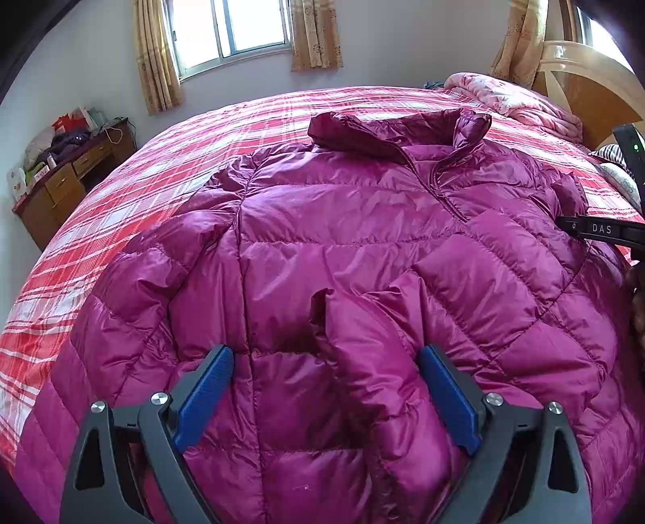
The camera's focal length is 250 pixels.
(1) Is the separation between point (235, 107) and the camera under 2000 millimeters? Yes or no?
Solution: yes
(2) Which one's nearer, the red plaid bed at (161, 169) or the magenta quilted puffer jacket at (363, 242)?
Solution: The magenta quilted puffer jacket is nearer.
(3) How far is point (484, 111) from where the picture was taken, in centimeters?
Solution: Somewhere near 56.0 centimeters.
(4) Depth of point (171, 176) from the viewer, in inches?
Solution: Depth: 13.2 inches.
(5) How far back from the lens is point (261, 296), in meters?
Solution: I'd say 0.113 meters.
